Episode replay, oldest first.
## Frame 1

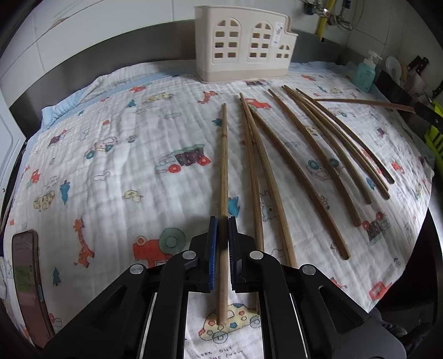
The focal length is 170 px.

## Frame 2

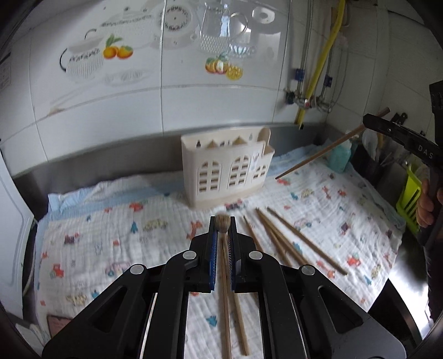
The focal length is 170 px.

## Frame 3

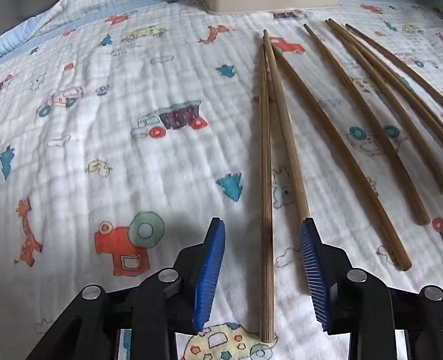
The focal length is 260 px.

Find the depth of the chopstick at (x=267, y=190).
6.0in
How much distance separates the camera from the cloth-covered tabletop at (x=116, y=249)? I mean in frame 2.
9.8in
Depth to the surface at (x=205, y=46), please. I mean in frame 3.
8.9in
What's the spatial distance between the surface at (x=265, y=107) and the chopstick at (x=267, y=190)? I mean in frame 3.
2.6in
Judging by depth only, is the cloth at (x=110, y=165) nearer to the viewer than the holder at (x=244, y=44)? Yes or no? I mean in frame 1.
Yes
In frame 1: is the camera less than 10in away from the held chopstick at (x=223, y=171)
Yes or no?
Yes
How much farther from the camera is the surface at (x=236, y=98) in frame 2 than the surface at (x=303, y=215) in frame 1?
10.7in
